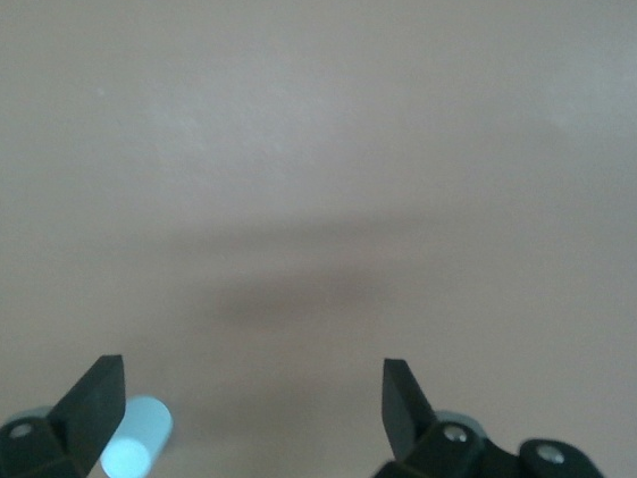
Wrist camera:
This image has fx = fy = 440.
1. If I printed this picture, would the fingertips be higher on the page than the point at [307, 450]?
yes
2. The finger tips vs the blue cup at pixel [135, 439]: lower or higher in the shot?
higher
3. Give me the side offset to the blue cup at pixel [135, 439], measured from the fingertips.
14.8 cm left
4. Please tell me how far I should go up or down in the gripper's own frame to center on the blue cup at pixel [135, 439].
22.3 cm down
